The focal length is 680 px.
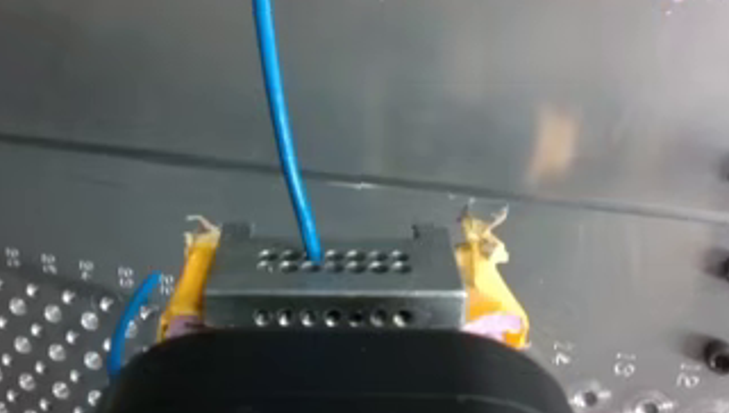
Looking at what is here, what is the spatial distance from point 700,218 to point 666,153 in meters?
0.023

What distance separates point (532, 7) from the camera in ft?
0.715

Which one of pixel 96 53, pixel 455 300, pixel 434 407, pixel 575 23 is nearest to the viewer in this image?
pixel 434 407

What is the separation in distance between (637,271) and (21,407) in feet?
0.940

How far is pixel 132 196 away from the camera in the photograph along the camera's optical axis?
279 millimetres

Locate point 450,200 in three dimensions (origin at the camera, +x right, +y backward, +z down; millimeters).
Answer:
(30, -240, -2)

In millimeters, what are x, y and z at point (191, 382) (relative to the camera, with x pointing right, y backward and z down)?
(-20, -79, 21)

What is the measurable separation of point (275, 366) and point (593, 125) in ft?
0.550

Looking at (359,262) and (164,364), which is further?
(359,262)

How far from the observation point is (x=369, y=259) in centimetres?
11.5

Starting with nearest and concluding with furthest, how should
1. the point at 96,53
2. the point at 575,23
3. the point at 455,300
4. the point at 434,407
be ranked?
1. the point at 434,407
2. the point at 455,300
3. the point at 575,23
4. the point at 96,53

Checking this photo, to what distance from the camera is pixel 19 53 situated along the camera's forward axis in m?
0.280

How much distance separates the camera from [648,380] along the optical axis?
234 millimetres

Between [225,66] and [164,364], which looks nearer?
[164,364]

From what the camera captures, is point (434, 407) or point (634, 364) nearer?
point (434, 407)

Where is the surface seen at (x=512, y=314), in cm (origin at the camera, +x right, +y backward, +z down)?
(2.6, -11.9, 1.9)

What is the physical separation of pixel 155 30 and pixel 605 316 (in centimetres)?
19.2

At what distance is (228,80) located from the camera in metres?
0.254

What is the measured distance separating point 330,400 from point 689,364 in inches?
7.50

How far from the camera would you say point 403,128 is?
23.9 cm

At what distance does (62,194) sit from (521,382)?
25.6cm

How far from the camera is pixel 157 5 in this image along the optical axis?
10.09 inches

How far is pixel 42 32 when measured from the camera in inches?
10.79
